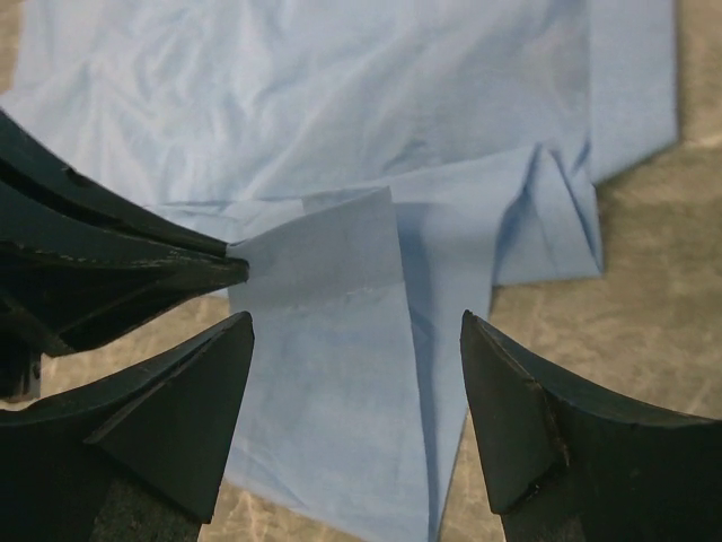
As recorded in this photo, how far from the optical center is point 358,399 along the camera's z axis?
0.317 m

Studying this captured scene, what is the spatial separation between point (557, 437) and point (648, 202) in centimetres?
22.2

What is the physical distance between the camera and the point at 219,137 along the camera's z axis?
1.235ft

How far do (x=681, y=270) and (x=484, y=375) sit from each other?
18.4cm

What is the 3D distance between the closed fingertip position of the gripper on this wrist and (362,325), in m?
0.164

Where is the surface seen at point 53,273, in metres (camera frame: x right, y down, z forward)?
(-0.111, 0.002, 0.153)

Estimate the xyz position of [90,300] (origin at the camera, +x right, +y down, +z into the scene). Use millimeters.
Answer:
(-108, 12, 170)

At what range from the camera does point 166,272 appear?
17.8cm

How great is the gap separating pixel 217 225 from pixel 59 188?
21.7 centimetres

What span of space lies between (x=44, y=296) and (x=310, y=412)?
0.217 metres

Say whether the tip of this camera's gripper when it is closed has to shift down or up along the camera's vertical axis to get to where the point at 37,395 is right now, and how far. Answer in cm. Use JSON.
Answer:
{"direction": "down", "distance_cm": 3.0}

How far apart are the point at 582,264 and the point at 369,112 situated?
0.585 feet

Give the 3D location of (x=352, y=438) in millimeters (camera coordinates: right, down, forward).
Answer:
(-13, 122, 318)

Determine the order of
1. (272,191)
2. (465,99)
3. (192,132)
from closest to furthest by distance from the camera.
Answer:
1. (465,99)
2. (272,191)
3. (192,132)

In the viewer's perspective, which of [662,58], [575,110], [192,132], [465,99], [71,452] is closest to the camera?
[71,452]

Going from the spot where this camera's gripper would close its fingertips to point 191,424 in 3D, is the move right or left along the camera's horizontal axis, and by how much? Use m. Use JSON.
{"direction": "left", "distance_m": 0.035}

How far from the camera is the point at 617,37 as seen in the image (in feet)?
0.771

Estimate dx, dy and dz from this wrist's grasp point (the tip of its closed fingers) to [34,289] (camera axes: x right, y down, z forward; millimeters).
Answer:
(-109, -11, 0)

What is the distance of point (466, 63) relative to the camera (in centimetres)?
29.0

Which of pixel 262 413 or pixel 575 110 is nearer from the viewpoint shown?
pixel 575 110

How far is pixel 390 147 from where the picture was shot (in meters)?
0.312

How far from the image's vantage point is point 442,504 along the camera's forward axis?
0.288 metres

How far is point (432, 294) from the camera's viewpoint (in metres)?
0.296

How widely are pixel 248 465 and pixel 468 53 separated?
35.0 centimetres

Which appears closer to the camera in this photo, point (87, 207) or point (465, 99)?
point (87, 207)

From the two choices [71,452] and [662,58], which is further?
[662,58]

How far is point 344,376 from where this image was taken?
322 millimetres
